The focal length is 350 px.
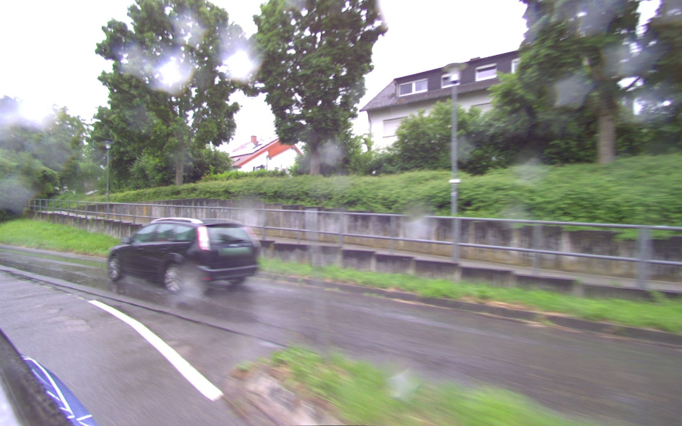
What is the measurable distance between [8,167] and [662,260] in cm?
3907

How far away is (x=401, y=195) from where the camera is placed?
10731mm

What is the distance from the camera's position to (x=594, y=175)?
8429mm

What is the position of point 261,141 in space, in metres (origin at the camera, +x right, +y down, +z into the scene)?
(-10.93, -9.98, 52.05)

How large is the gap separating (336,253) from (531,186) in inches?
204

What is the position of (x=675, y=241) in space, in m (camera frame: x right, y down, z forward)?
(6.53, 0.56, 6.81)

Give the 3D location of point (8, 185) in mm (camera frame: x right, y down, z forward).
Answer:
(-24528, -1889, 26589)

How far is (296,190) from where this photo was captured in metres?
13.4

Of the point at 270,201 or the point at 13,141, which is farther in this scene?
the point at 13,141

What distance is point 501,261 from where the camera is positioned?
8574mm

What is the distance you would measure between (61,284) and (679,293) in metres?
11.5

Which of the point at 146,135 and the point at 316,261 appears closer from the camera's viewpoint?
the point at 316,261

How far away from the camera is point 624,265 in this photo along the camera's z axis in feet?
23.6

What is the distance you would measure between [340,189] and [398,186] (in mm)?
1957

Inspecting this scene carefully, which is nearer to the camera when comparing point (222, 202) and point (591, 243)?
point (591, 243)

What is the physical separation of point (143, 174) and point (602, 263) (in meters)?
29.6

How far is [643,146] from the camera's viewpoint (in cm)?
1312

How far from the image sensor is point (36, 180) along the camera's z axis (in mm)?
28390

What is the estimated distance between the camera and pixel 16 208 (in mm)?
26617

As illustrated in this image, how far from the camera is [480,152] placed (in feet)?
50.9

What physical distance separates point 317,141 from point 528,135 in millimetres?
8395

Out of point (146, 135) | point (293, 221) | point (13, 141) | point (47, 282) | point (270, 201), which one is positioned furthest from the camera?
point (13, 141)

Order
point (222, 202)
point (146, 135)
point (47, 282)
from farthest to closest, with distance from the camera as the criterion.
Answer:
point (146, 135) > point (222, 202) > point (47, 282)
